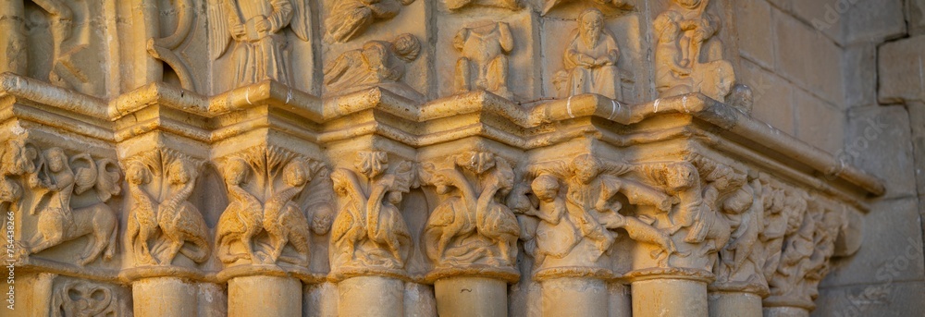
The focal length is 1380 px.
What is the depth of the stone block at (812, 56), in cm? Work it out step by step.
Opposite edges: (772, 10), (840, 103)
True size ≈ 48.0 cm
Size in the image = √((840 - 772)² + (103 - 10)²) = 115 px
Distance = focal length · true size / size in the image = 1380 · 48.0 / 115 = 576.0 cm
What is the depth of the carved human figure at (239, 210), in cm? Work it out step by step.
Opposite edges: (243, 159), (233, 263)
True size ≈ 34.3 cm
Size in the image = √((243 - 233)² + (263 - 159)²) = 104 px
Distance = focal length · true size / size in the image = 1380 · 34.3 / 104 = 455.1 cm
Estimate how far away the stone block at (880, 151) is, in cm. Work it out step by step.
Opposite edges: (886, 106), (886, 198)
True size ≈ 39.4 cm
Size in the image = 198 - 106 = 92 px
Distance = focal length · true size / size in the image = 1380 · 39.4 / 92 = 591.0 cm
